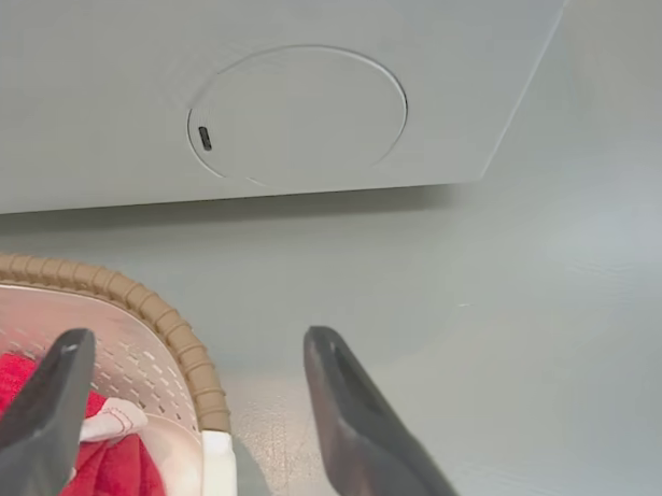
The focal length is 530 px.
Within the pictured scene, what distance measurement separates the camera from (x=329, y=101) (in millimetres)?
230

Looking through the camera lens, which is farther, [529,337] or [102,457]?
[529,337]

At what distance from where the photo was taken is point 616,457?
31.1 cm

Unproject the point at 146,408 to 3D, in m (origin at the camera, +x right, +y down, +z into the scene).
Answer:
(-0.092, 0.081, 0.252)

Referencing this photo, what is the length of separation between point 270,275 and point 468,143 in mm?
151

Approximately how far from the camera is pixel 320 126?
24.1 centimetres

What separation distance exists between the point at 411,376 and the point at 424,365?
0.011 metres

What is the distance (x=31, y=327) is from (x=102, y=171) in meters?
0.083

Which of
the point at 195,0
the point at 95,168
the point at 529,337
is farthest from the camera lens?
the point at 529,337

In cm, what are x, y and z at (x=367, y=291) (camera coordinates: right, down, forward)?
(2.3, 2.9, 36.1)

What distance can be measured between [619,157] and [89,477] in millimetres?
400

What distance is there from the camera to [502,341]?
348 millimetres

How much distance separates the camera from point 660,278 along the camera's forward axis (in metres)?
0.371

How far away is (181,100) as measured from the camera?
21.8 cm

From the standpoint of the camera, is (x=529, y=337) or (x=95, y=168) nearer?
(x=95, y=168)

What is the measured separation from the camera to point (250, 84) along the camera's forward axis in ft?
0.710

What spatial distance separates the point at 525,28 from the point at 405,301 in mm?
183

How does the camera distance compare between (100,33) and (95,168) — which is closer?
(100,33)

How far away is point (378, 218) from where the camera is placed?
37.5cm

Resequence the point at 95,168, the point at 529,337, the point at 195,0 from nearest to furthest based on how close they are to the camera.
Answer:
the point at 195,0 → the point at 95,168 → the point at 529,337

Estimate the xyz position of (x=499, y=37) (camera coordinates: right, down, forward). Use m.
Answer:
(0.057, -0.073, 0.215)

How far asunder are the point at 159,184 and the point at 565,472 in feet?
0.880

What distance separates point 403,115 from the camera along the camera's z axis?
0.242 m
